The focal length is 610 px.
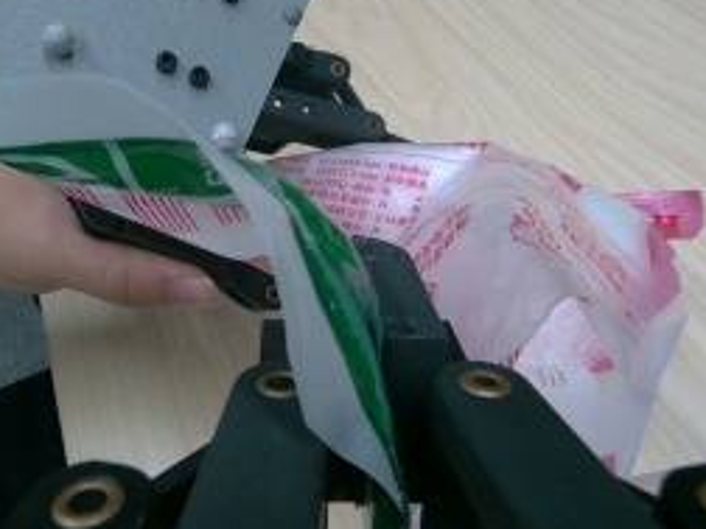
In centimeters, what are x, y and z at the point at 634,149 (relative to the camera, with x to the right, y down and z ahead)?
(14.0, -5.8, 31.6)

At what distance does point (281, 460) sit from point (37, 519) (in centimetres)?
2.3

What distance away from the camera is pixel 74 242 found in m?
0.18

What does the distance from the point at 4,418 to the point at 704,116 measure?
0.44 meters

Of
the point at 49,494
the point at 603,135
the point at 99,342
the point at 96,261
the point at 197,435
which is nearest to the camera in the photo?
the point at 49,494

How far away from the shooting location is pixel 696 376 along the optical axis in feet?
0.82

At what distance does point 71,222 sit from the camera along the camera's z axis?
184 millimetres

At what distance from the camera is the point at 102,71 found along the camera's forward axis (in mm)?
107

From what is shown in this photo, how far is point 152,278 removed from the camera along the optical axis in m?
0.18

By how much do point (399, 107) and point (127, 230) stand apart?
220mm

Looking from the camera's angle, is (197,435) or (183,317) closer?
(197,435)

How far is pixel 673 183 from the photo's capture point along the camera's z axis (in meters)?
0.30

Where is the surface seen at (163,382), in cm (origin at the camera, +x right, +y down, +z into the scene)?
(-8.7, 5.4, 27.4)

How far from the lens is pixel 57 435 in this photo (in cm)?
36.0

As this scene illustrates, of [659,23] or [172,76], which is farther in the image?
[659,23]

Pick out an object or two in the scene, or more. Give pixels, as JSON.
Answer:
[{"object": "bag", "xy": [516, 250]}]

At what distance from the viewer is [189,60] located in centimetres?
11.6

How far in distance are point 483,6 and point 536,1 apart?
33mm
